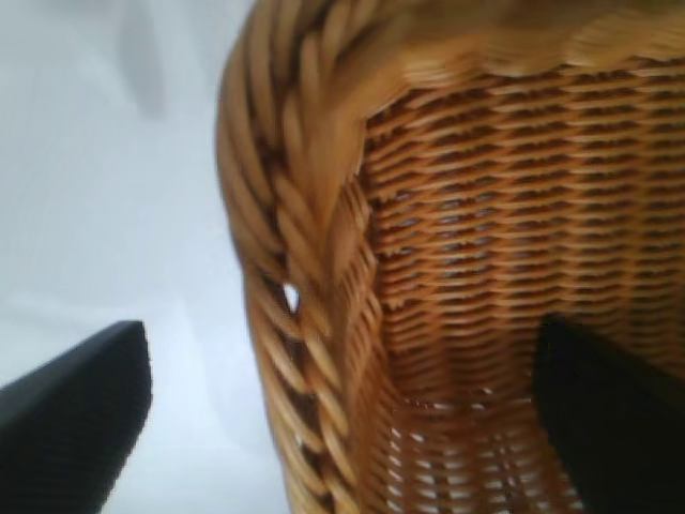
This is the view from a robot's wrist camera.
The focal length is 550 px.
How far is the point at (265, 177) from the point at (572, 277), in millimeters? About 138 mm, straight-line.
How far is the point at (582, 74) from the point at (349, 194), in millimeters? About 75 mm, straight-line.
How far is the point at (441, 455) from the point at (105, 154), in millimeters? About 153 mm, straight-line.
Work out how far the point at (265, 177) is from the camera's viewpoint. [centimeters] About 8.5 cm.
